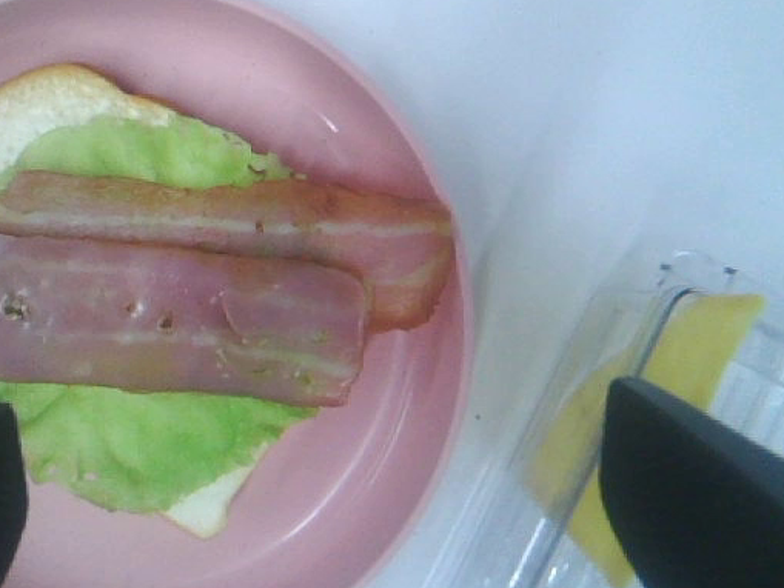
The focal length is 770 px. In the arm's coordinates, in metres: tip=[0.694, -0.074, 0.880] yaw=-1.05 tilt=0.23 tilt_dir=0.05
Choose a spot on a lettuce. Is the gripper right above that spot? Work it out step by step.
Lettuce: pixel (128, 450)
Where the gripper would land: (253, 294)
Error right in the image ~ -0.037 m
Error up in the image ~ -0.047 m
Image right, in the arm's axes = (cos(yaw), sin(yaw)) = (cos(-1.05), sin(-1.05)) = (0.498, -0.867)
Image up, in the arm's axes = (-sin(yaw), cos(yaw)) = (0.867, 0.498)
Move = error right * image right + error up * image up = -0.037 * (0.498, -0.867) + (-0.047) * (0.867, 0.498) = (-0.059, 0.009) m
Target = tip + move = (0.694, -0.074) + (-0.059, 0.009) = (0.635, -0.065) m
Length of the move = sqrt((-0.059)**2 + 0.009**2) = 0.060 m
Lined up (within 0.02 m)? 0.060 >= 0.02, so no
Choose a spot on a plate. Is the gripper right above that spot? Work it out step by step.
Plate: pixel (338, 491)
Where the gripper would land: (253, 294)
Error right in the image ~ 0.029 m
Error up in the image ~ -0.071 m
Image right, in the arm's axes = (cos(yaw), sin(yaw)) = (cos(-1.05), sin(-1.05)) = (0.498, -0.867)
Image up, in the arm's axes = (-sin(yaw), cos(yaw)) = (0.867, 0.498)
Move = error right * image right + error up * image up = 0.029 * (0.498, -0.867) + (-0.071) * (0.867, 0.498) = (-0.047, -0.061) m
Target = tip + move = (0.694, -0.074) + (-0.047, -0.061) = (0.647, -0.135) m
Length of the move = sqrt((-0.047)**2 + (-0.061)**2) = 0.077 m
Lined up (within 0.02 m)? 0.077 >= 0.02, so no
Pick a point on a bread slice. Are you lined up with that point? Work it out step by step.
Bread slice: pixel (53, 96)
Where the gripper would land: (253, 294)
Error right in the image ~ -0.057 m
Error up in the image ~ 0.057 m
Image right, in the arm's axes = (cos(yaw), sin(yaw)) = (cos(-1.05), sin(-1.05)) = (0.498, -0.867)
Image up, in the arm's axes = (-sin(yaw), cos(yaw)) = (0.867, 0.498)
Move = error right * image right + error up * image up = -0.057 * (0.498, -0.867) + 0.057 * (0.867, 0.498) = (0.021, 0.078) m
Target = tip + move = (0.694, -0.074) + (0.021, 0.078) = (0.715, 0.004) m
Length of the move = sqrt(0.021**2 + 0.078**2) = 0.081 m
Lined up (within 0.02 m)? 0.081 >= 0.02, so no
